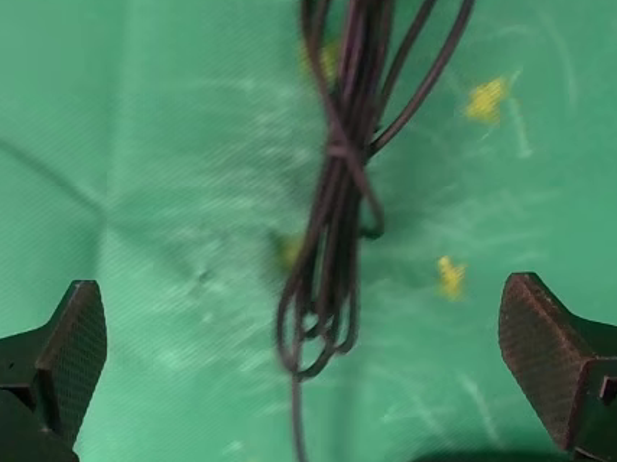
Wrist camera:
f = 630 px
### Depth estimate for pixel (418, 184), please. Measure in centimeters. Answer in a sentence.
Pixel (418, 184) lies at roughly 20.6 centimeters from the camera.

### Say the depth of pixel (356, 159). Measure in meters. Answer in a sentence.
From the viewpoint of this photo, pixel (356, 159) is 0.183 meters away.

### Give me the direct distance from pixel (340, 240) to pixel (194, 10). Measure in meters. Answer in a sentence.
Taking depth into account, pixel (340, 240) and pixel (194, 10) are 0.078 meters apart.

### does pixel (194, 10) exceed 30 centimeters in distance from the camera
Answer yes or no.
no

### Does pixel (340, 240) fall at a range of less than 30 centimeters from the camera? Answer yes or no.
yes

